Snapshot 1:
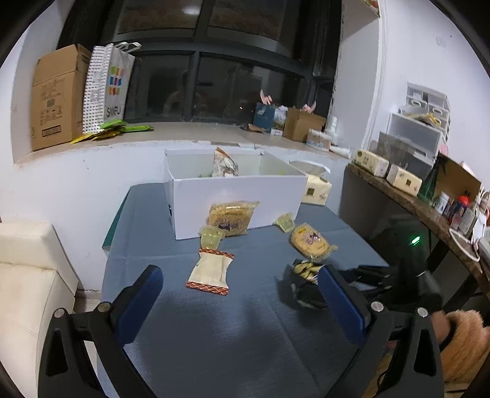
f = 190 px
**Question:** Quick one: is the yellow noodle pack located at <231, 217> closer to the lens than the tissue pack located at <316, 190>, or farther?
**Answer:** closer

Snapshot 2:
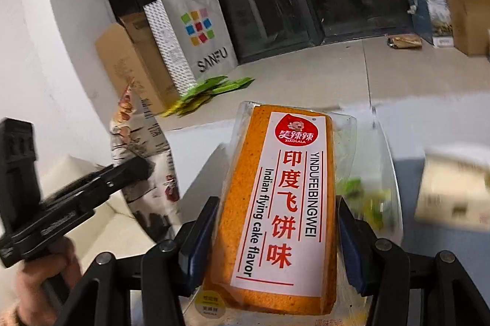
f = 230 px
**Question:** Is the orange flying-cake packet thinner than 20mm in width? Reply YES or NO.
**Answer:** NO.

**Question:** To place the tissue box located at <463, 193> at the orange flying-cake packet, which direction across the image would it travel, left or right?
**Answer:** left

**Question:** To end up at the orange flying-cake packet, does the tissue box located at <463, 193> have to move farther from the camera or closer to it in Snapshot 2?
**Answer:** closer

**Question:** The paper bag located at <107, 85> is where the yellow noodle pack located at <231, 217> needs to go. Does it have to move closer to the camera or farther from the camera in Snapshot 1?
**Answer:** farther

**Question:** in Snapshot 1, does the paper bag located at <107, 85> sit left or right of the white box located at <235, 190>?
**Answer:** left

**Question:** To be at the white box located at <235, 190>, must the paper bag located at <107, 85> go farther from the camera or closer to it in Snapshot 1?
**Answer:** closer

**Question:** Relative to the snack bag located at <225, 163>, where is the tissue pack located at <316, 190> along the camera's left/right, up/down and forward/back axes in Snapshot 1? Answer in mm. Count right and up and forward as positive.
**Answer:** [+260, -43, +129]

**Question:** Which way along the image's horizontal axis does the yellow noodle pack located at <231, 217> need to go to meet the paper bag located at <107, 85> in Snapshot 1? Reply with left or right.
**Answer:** left

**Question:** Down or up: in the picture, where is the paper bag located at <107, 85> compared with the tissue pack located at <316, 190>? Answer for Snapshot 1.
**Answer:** up

